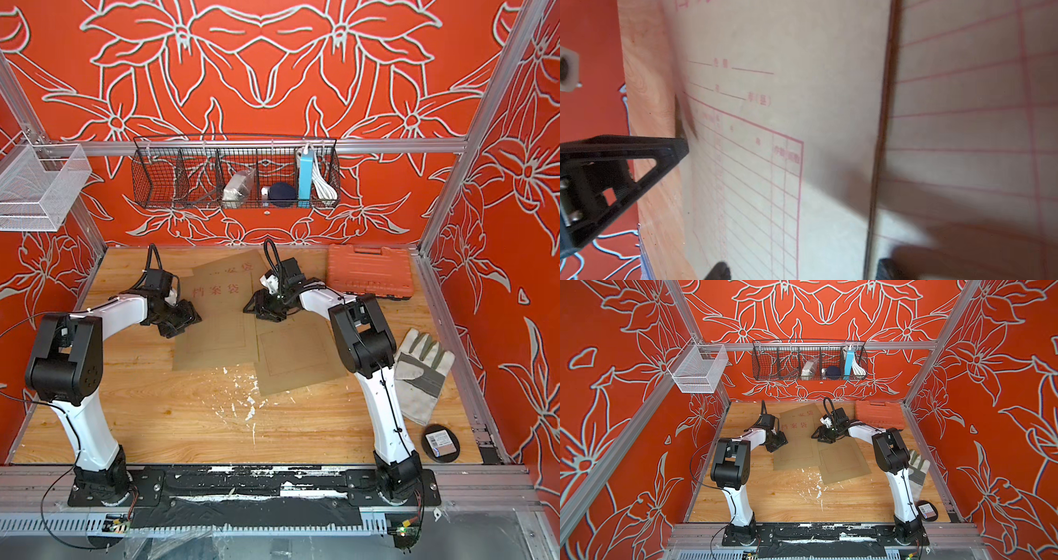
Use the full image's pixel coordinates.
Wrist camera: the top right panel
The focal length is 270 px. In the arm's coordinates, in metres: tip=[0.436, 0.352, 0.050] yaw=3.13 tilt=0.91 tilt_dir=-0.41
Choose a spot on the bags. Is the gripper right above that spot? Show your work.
Bags: at (868, 262)
Spot straight below the gripper: (841, 253)
Offset right in the image ≈ 0.013 m
Offset up in the image ≈ 0.003 m
Image right, in the arm's axes = (cos(yaw), sin(yaw)) = (cos(3.13), sin(3.13)) = (-1.000, 0.012)
Image up, in the arm's axes = (-sin(yaw), cos(yaw)) = (-0.012, -1.000)
Move = offset right * image right + offset up * image up = 0.013 * (-1.000, 0.012) + 0.003 * (-0.012, -1.000) = (-0.013, -0.003) m
New position = tip + move = (0.436, 0.352) + (-0.013, -0.003) = (0.423, 0.349) m
Distance to move = sqrt((-0.013)^2 + (-0.003)^2) = 0.013 m
Lined up (within 0.02 m)? 0.013 < 0.02, so yes
